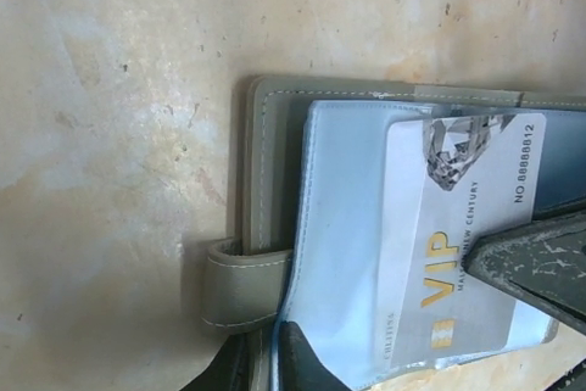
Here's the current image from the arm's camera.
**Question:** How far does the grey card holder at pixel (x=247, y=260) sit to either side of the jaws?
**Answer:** 0.2 inches to the left

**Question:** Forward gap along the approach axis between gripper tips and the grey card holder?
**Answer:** 0.3 inches

